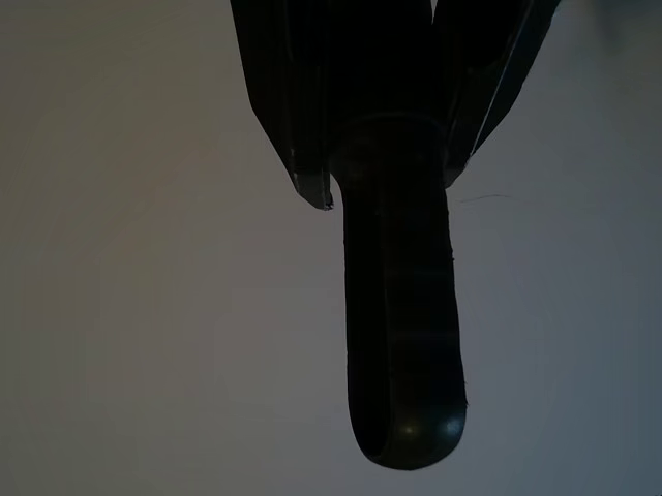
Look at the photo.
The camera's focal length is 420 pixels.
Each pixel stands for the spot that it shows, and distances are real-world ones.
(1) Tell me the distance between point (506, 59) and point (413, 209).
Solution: 0.026 metres
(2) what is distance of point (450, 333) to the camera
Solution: 0.061 metres
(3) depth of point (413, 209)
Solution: 0.063 metres
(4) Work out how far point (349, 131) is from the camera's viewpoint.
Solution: 0.069 metres
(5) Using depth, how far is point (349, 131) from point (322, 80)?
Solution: 0.009 metres
